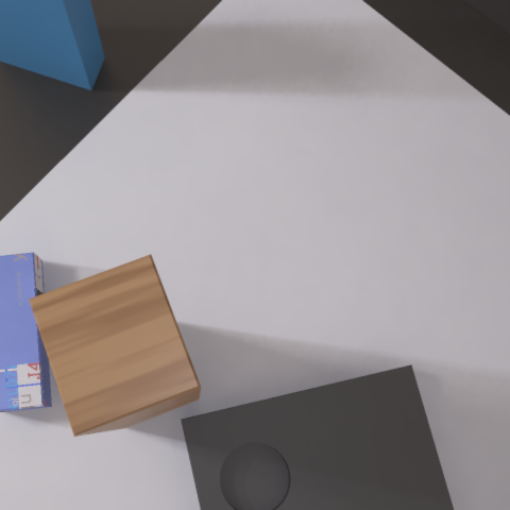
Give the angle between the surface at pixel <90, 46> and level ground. Around 90 deg
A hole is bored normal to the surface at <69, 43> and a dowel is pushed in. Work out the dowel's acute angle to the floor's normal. Around 90 deg
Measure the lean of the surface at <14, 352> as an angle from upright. Around 90 deg
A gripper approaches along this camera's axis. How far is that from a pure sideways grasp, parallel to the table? Around 76 deg
